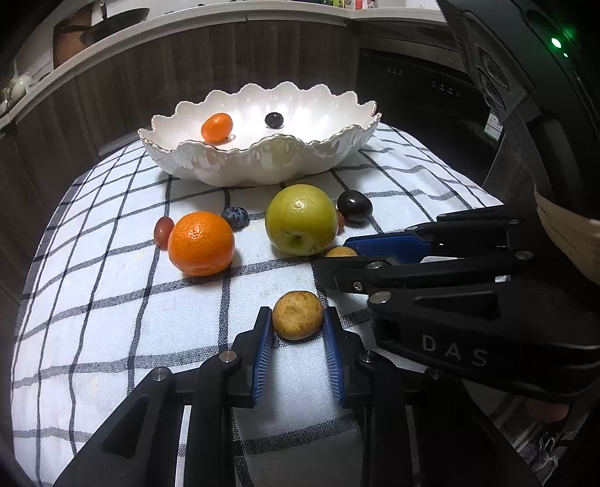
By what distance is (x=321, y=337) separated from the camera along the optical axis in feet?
0.397

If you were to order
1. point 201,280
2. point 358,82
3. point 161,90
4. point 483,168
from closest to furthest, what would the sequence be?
point 201,280, point 483,168, point 161,90, point 358,82

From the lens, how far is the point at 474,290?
4.9cm

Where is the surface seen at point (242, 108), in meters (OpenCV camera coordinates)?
(-0.088, -0.239, 0.312)

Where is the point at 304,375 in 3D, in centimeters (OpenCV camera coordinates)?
(0.4, 6.1, 10.7)

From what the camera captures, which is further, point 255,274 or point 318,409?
point 255,274

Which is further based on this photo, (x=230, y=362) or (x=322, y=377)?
(x=322, y=377)

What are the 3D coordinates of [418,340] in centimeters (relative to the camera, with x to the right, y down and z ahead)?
(3.2, 2.3, 5.3)

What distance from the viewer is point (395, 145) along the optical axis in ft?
0.939

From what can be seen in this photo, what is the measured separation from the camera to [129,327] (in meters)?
0.118

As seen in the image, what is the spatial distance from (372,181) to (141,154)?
0.347 m

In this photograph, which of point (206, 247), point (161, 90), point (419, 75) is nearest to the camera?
point (206, 247)

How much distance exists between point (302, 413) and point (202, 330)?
0.073 m

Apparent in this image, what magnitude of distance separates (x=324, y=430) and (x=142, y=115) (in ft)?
2.849

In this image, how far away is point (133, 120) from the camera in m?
0.518

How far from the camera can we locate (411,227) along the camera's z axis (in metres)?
0.121

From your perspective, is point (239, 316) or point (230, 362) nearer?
point (230, 362)

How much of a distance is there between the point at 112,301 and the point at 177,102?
2.364 feet

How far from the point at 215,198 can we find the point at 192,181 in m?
0.050

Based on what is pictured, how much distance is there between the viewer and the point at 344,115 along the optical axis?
0.876 ft

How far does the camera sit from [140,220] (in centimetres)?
18.6

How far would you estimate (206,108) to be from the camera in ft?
0.942

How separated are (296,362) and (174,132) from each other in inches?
12.15
